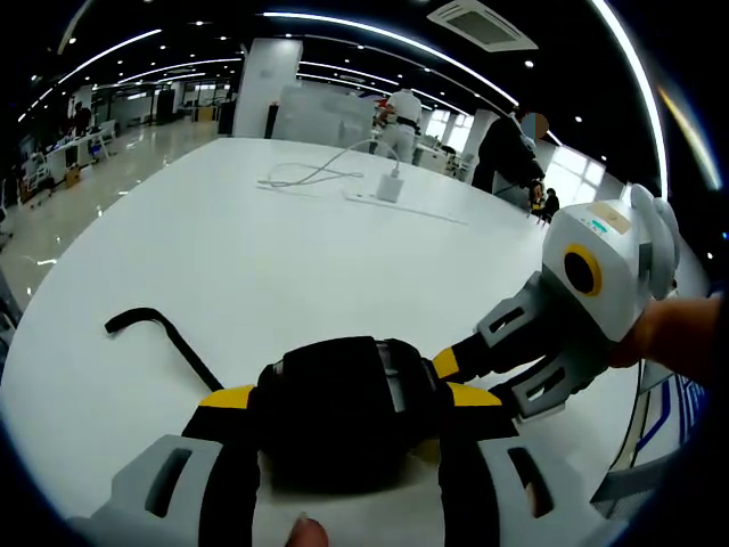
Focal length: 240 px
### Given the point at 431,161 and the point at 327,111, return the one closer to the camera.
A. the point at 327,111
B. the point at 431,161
A

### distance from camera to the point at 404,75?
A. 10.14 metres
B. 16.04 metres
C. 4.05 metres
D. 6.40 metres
C

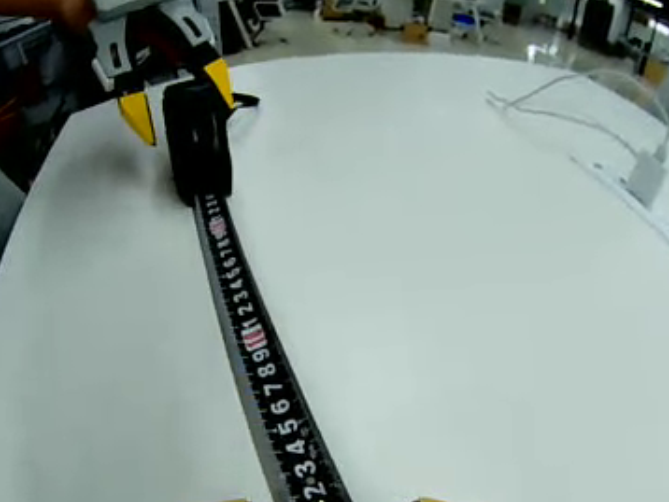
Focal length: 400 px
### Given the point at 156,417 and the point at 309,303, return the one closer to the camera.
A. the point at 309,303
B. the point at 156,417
B

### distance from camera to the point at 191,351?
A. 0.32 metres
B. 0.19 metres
B

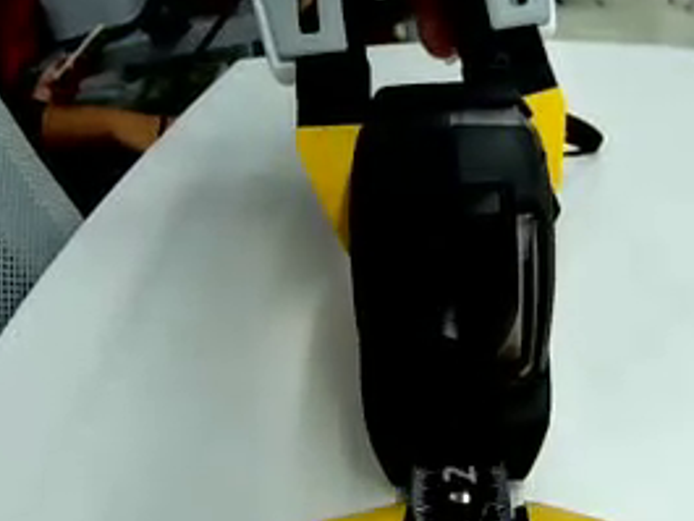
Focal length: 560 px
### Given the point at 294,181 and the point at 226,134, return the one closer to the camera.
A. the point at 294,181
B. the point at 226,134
A

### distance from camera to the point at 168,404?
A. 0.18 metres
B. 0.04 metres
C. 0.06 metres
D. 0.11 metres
A

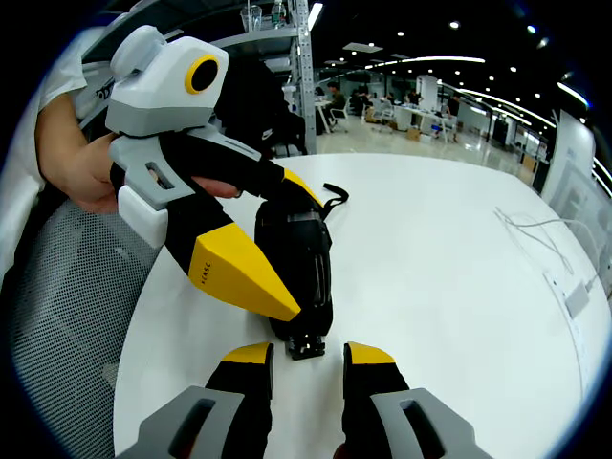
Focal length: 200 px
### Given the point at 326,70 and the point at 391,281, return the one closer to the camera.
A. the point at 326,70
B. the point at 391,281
B

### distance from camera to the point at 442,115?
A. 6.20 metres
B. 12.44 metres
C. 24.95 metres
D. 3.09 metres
D

